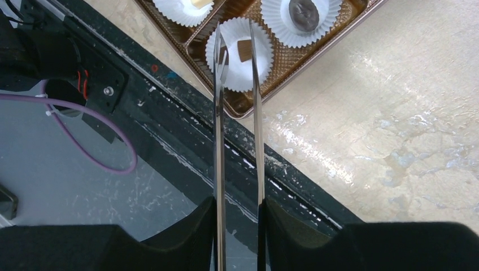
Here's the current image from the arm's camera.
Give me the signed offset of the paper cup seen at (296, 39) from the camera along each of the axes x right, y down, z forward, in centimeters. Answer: (5.2, -9.8, 24.1)
